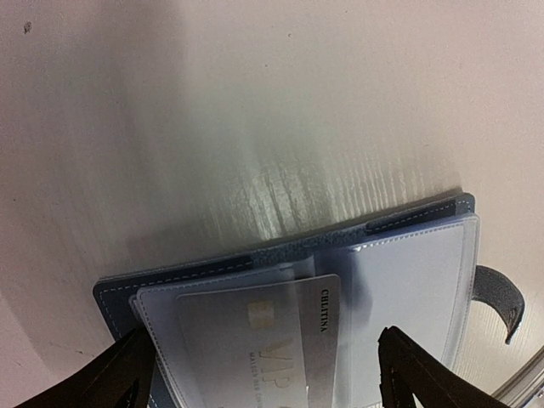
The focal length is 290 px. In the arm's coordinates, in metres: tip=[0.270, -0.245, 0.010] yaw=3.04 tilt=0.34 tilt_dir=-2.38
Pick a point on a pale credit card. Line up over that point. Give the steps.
Pale credit card: at (242, 336)
Spot straight below the gripper: (262, 346)
Gap right in the picture ≈ -0.007 m
Gap up in the picture ≈ 0.005 m
Picture right, in the arm's axes = (cos(yaw), sin(yaw)) = (cos(3.04), sin(3.04)) = (-0.995, 0.101)
Picture up, in the arm's axes = (-sin(yaw), cos(yaw)) = (-0.101, -0.995)
Move = gap right * picture right + gap up * picture up = -0.007 * (-0.995, 0.101) + 0.005 * (-0.101, -0.995) = (0.006, -0.006) m
Goal = tip + move = (0.270, -0.245) + (0.006, -0.006) = (0.276, -0.251) m
Length of the move = sqrt(0.006^2 + (-0.006)^2) = 0.008 m
Lined up already (within 0.02 m)? 0.008 < 0.02, so yes
